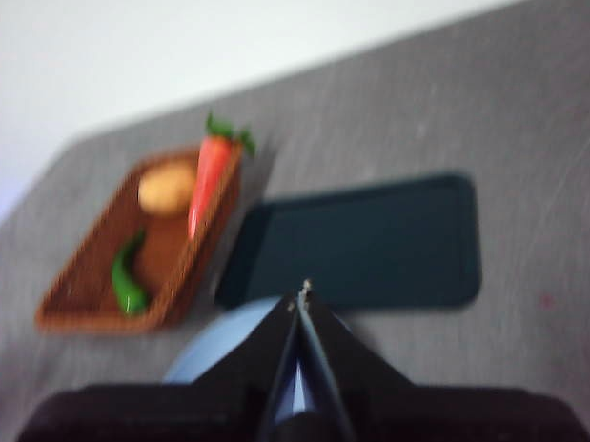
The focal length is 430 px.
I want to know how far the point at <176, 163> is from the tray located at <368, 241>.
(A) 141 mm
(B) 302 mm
B
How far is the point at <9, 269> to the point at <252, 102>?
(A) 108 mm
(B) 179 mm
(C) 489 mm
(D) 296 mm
C
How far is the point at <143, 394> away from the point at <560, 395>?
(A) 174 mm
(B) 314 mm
B
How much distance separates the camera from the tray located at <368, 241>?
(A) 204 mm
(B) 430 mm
B
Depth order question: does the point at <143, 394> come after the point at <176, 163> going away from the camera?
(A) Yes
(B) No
B
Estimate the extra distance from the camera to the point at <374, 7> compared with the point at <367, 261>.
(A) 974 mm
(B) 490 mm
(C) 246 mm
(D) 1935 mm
C
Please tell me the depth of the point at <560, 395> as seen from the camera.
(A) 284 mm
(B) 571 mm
A
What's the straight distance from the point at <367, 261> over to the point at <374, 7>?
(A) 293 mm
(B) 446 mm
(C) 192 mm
B
